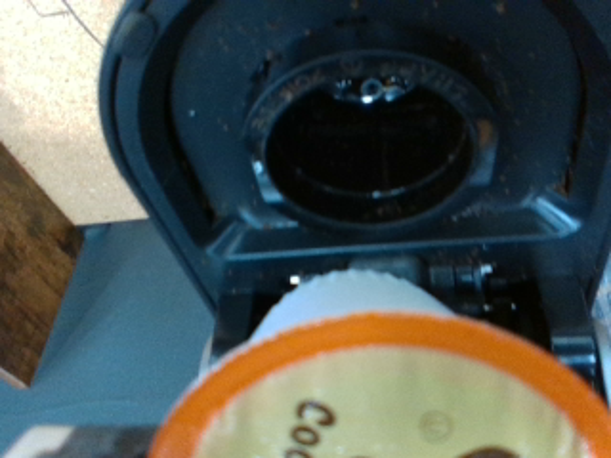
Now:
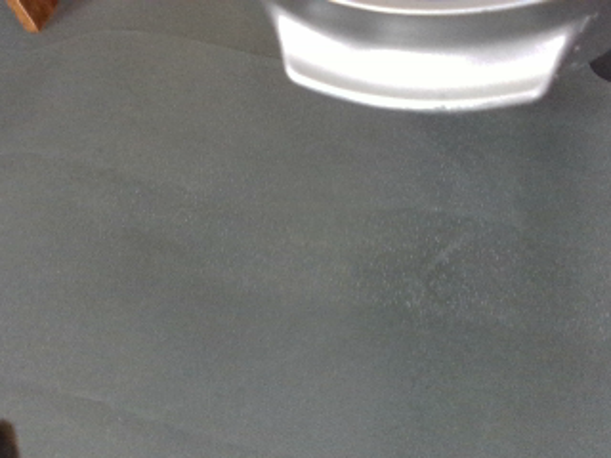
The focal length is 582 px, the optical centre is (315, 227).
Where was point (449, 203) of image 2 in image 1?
out of view
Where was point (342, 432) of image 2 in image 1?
out of view
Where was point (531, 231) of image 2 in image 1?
out of view
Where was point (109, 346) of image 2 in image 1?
out of view
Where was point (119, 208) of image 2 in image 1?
out of view
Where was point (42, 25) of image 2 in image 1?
[31, 381]
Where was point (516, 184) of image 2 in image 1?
out of view
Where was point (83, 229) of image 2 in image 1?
out of view
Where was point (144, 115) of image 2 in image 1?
out of view
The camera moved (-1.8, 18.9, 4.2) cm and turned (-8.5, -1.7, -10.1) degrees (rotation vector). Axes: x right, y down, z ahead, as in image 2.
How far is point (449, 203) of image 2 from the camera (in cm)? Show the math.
Same point in image 1: out of view, so can't triangulate
Depth: about 34.0 cm
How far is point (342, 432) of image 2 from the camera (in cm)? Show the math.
Same point in image 1: out of view, so can't triangulate
Depth: about 28.4 cm
